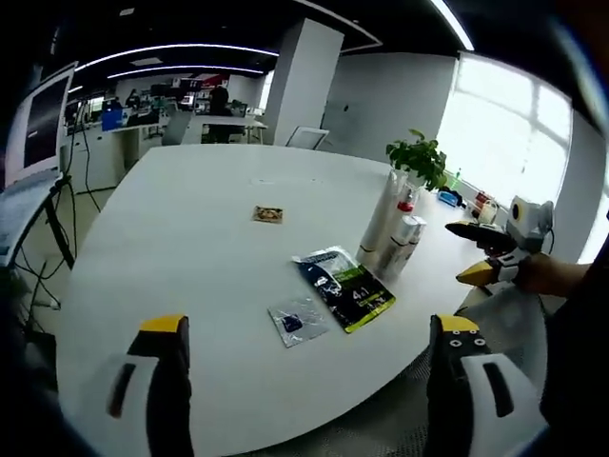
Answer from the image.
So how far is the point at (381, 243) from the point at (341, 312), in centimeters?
The straight-line distance between the point at (381, 243) and the point at (341, 312) is 15.7 cm.

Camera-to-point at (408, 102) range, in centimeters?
The distance from the camera to the point at (408, 102) is 219.9 cm.

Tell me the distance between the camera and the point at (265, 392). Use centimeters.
From the lens, the point at (265, 392) is about 15.4 cm away.

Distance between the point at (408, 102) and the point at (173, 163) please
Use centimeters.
The direct distance between the point at (408, 102) and the point at (173, 163) works out to 294.4 cm.

